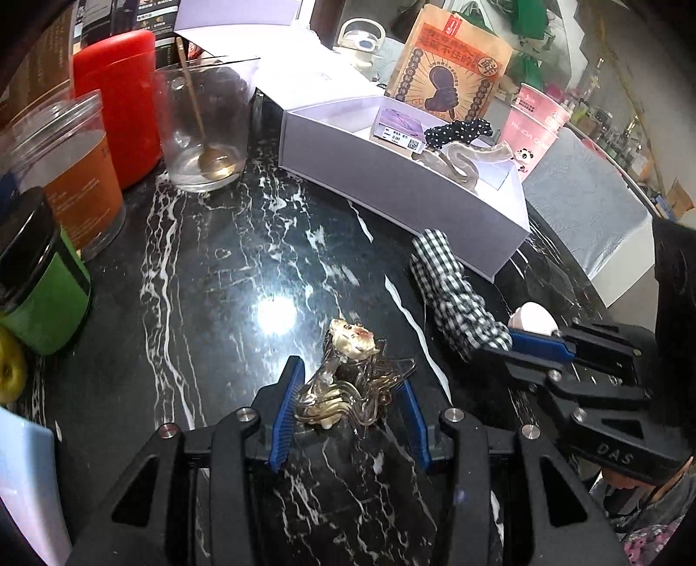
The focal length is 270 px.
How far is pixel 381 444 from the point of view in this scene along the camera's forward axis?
0.380 feet

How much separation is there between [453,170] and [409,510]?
0.33 meters

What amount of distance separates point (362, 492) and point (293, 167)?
251 mm

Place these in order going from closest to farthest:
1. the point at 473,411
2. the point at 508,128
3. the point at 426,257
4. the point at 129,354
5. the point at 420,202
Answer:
the point at 129,354 → the point at 473,411 → the point at 426,257 → the point at 420,202 → the point at 508,128

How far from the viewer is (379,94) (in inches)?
12.01

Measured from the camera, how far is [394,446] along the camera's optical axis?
0.381ft

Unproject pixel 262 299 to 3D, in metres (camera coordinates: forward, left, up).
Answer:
(0.147, 0.048, -0.003)

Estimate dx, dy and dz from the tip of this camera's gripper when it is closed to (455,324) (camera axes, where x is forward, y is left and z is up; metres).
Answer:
(0.009, -0.061, 0.018)

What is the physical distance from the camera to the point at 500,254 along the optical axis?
184 millimetres

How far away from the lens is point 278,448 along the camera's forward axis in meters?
0.07

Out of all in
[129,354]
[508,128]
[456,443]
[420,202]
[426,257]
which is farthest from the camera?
[508,128]

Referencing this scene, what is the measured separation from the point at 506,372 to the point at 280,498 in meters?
0.12

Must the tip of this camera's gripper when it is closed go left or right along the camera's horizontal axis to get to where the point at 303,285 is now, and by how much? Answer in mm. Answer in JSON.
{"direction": "left", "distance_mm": 26}

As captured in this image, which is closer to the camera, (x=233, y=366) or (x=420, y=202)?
(x=233, y=366)

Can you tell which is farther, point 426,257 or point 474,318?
point 426,257

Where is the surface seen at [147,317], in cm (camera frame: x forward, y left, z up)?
(12.1, 11.4, -1.3)

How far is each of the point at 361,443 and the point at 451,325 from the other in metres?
0.08

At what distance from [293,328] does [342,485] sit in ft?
0.28

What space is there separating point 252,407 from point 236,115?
193mm

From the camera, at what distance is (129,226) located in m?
0.15

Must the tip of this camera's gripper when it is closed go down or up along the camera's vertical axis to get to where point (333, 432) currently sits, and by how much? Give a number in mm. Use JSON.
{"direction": "down", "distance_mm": 30}

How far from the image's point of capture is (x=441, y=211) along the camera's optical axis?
18.7 centimetres

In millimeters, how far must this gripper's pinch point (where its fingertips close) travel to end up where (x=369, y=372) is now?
26

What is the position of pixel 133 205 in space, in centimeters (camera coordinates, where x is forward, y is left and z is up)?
(16.4, 18.2, 7.6)

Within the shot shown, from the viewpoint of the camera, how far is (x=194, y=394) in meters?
0.11

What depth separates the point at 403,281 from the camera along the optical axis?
180 millimetres
